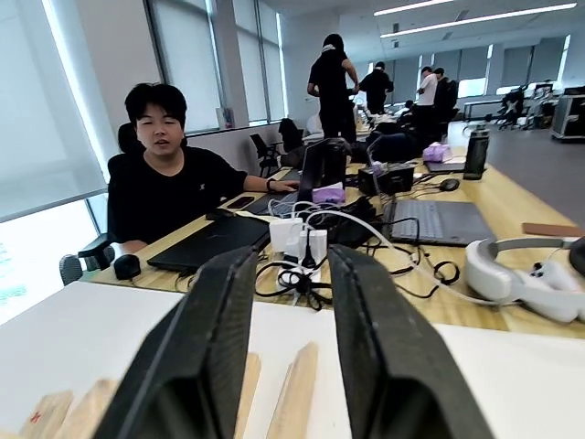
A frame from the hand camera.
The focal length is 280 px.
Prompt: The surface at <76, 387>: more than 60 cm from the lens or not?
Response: no

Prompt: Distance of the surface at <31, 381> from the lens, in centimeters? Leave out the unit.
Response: 40.3

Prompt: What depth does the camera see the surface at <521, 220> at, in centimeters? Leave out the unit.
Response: 78.3

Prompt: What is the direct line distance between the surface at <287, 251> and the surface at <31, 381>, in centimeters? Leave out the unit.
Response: 47.2

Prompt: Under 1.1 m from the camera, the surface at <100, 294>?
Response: yes

